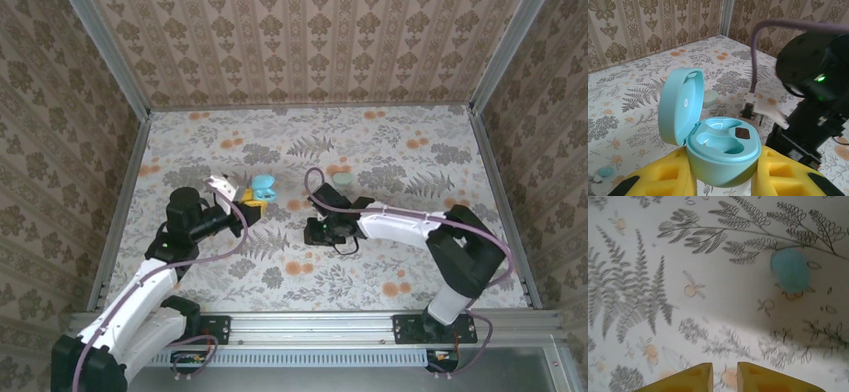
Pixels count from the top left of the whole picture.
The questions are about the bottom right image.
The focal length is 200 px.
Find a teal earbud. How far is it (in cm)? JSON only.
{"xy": [790, 269], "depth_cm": 9.4}
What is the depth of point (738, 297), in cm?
11.8
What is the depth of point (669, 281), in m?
0.14
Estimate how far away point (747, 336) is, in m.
0.12
